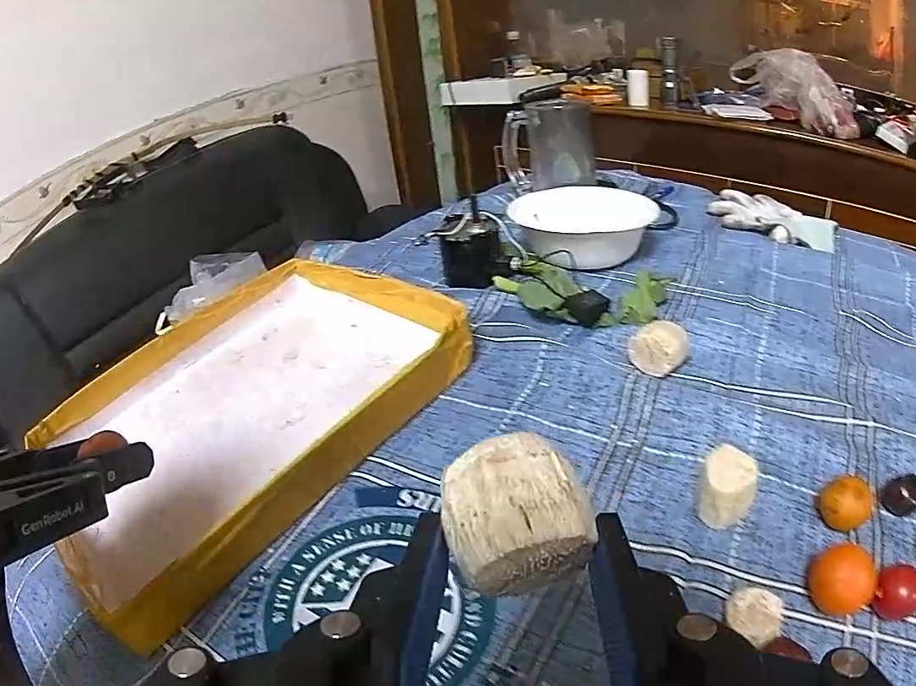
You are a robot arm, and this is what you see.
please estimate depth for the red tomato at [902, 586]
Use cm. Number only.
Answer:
18.3
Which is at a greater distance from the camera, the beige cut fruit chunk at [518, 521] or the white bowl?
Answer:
white bowl
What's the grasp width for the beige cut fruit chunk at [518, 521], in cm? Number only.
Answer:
3.3
